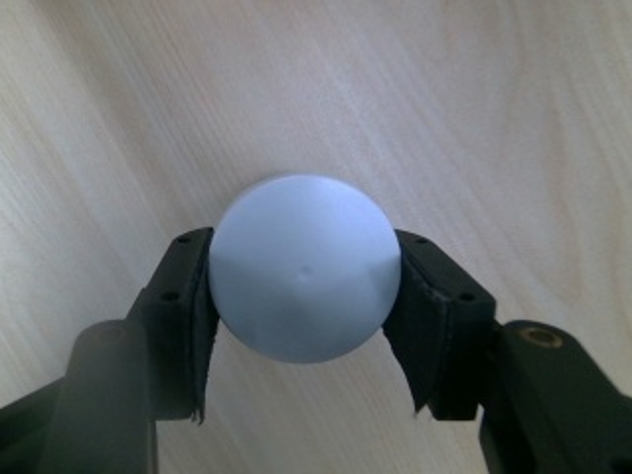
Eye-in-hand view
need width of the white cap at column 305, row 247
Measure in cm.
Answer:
3.8 cm
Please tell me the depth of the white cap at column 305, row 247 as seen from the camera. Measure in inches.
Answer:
3.2 in
